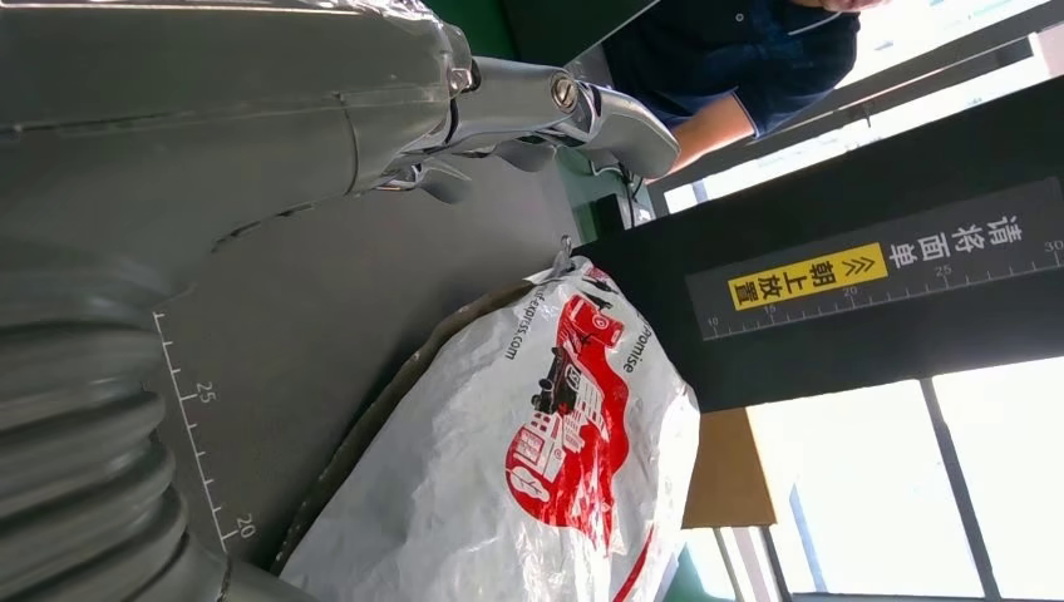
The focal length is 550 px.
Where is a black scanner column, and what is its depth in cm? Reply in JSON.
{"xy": [853, 289], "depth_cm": 32.8}
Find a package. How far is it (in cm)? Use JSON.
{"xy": [540, 465], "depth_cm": 21.1}
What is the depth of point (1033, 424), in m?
2.341
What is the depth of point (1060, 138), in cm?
27.4
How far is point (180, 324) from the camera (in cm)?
18.7
